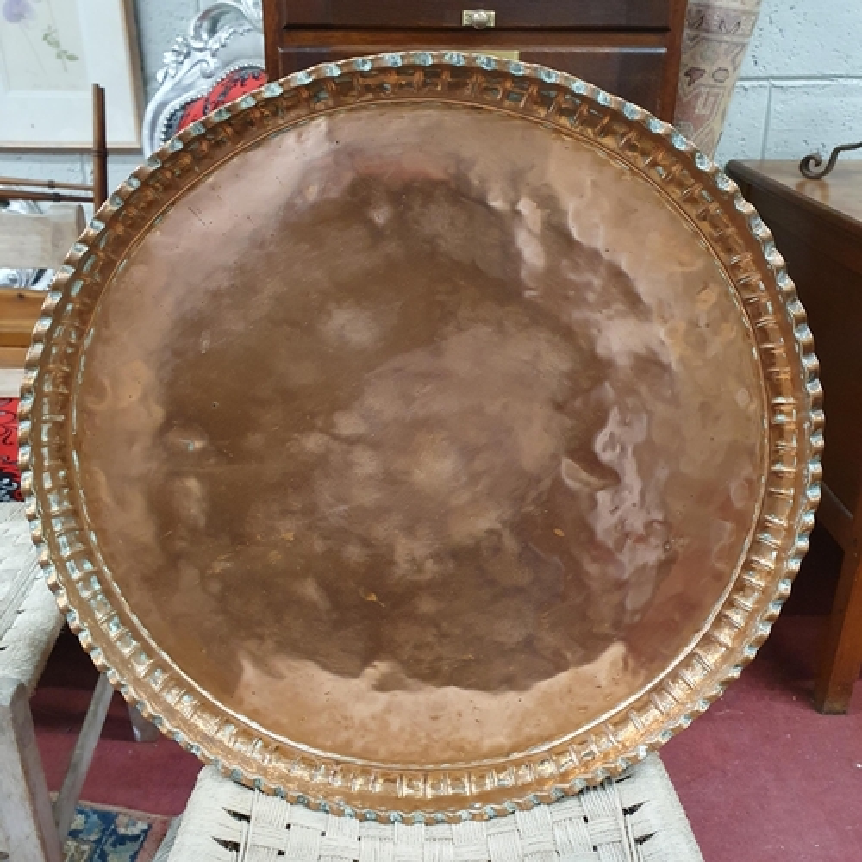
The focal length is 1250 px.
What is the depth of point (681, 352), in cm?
120.4
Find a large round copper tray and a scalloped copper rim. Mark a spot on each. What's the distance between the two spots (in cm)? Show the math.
Large round copper tray: at (421, 433), depth ≈ 125.9 cm
Scalloped copper rim: at (352, 771), depth ≈ 127.4 cm
Gap in the image plane ≈ 35.3 cm
Depth gap = 127.4 − 125.9 = 1.5 cm
Distance = √(gap in the image plane² + depth gap²) = √(35.3² + 1.5²) = 35.3 cm
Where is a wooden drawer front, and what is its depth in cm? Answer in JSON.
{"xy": [573, 61], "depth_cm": 137.6}
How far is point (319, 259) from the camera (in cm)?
121.4
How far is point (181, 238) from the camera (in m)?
1.198
